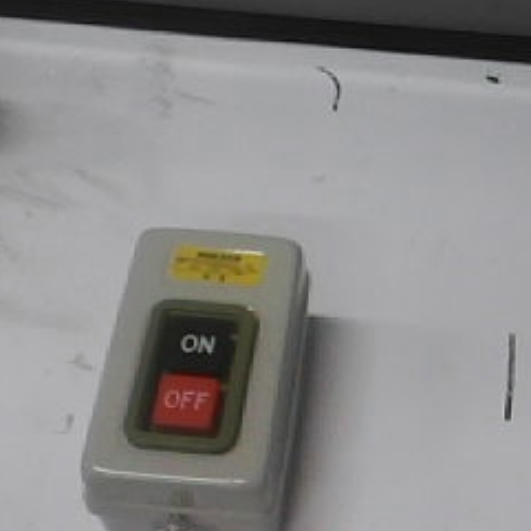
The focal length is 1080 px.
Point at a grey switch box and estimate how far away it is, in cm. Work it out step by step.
Pixel: (192, 432)
Edge pixels: (102, 378), (295, 409)
Span in pixels = sqrt((295 - 102)^2 + (409 - 378)^2) = 195 px
Physical span: about 6.0 cm
Distance from the camera = focal length * physical span / span in pixels = 1080 * 6.0 / 195 = 33.2 cm
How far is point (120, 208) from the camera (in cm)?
42.9
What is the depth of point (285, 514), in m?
0.361
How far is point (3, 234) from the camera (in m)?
0.419
